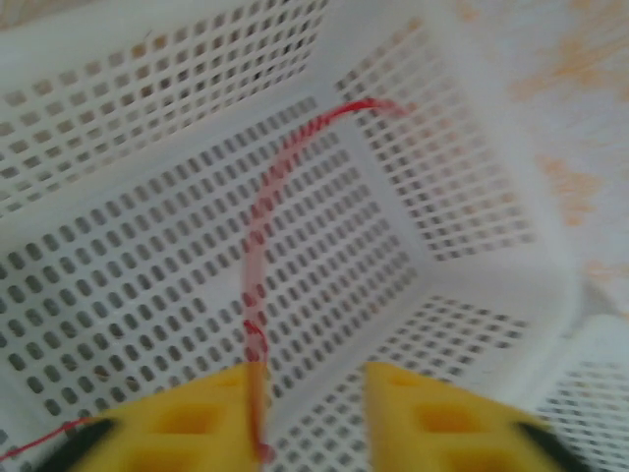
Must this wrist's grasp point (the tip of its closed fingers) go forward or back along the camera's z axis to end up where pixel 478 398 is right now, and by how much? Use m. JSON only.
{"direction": "back", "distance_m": 0.021}

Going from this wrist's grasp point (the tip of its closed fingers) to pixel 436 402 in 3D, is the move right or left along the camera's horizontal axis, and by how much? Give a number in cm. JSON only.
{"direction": "right", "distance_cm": 2.2}

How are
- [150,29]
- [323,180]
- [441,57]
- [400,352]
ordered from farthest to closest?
[323,180], [400,352], [441,57], [150,29]

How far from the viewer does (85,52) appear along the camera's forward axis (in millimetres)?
147

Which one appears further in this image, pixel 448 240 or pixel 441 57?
pixel 448 240

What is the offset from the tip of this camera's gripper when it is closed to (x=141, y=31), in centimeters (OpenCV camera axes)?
(-7.0, -11.8, 6.2)

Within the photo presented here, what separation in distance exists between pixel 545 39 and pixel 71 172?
0.265 metres

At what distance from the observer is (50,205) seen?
0.215 m

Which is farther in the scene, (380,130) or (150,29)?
(380,130)

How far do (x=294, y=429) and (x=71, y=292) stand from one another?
0.162 meters

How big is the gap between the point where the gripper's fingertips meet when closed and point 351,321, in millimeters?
201

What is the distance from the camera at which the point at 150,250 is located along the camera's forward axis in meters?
0.240

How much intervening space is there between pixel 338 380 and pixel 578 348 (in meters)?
0.155

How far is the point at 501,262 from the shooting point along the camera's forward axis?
0.269 meters

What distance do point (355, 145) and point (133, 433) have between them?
0.887ft

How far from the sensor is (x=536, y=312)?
248 mm

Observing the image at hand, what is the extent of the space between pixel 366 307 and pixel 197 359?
12.8cm

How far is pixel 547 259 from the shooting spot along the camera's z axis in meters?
0.249

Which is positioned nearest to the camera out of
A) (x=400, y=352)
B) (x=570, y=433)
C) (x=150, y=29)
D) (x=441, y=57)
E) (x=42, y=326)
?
(x=150, y=29)

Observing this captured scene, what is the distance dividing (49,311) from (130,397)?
6.8 cm

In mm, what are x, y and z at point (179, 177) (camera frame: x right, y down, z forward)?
(-85, -39, 251)

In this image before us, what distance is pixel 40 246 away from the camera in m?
0.217

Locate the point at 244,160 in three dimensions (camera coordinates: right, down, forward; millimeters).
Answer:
(-46, -53, 270)

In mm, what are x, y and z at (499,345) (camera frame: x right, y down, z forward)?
(118, 67, 238)

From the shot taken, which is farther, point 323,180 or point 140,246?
point 323,180

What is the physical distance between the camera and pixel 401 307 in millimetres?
306

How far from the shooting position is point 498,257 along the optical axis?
0.890ft
